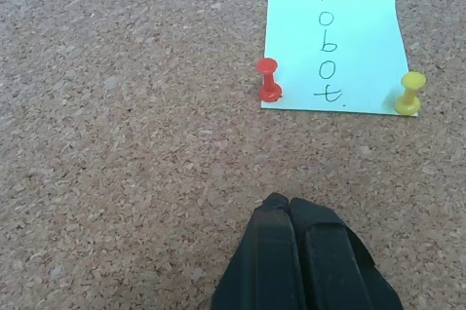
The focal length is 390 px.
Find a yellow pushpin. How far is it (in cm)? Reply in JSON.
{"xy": [410, 93], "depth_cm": 11.8}
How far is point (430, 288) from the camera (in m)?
0.097
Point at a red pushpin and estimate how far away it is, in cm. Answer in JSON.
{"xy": [266, 80], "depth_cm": 12.1}
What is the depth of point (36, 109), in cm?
12.6
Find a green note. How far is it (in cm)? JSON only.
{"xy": [335, 36], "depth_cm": 14.4}
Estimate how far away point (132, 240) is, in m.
0.103
